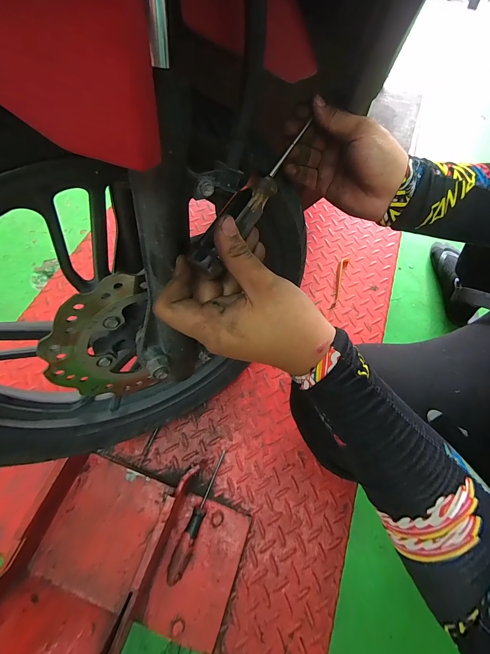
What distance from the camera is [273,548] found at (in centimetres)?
51.1

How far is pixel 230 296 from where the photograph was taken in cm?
24.0

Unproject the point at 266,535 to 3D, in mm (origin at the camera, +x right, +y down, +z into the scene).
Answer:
(43, 311, 517)

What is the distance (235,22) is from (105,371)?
0.344 meters

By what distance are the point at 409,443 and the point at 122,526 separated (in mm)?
487

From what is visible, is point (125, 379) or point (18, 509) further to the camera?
point (18, 509)

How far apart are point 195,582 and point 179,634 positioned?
0.185 ft

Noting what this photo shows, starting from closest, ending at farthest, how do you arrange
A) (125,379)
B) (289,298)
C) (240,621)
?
(289,298), (125,379), (240,621)

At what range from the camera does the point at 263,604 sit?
0.499m

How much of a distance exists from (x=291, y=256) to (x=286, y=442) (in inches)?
13.34

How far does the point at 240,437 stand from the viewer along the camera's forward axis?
557 mm

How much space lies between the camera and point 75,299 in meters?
0.274

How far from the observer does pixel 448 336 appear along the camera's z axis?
38.6cm

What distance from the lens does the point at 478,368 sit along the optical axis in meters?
0.348

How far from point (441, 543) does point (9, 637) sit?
1.770ft

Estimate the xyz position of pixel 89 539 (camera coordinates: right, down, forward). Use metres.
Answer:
(-0.224, 0.303, 0.533)

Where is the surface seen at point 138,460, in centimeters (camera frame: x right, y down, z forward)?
(-16.8, 20.8, 55.8)

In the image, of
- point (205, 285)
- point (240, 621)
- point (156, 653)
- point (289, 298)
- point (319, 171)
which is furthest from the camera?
point (156, 653)

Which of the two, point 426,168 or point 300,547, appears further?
point 300,547

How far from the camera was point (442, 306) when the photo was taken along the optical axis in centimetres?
76.2

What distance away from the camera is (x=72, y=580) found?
0.517 meters

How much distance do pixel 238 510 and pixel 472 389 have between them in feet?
1.302

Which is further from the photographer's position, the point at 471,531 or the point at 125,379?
the point at 125,379
